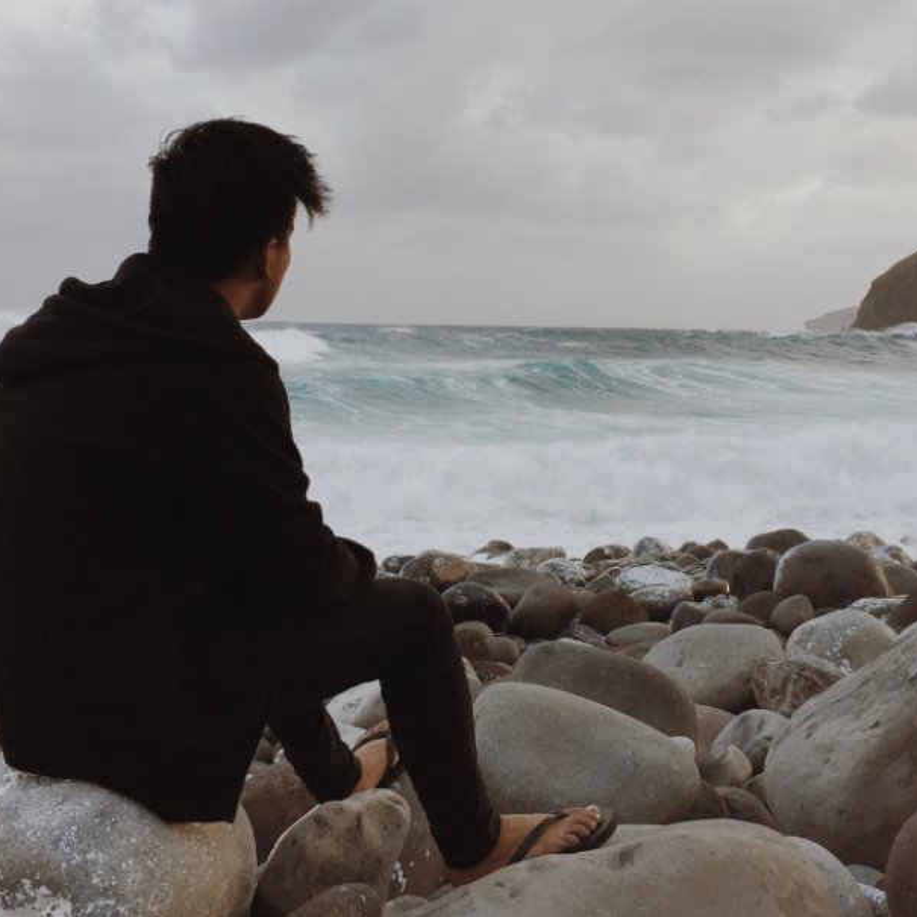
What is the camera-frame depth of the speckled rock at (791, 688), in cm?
407.4
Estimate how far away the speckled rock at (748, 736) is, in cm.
360.0
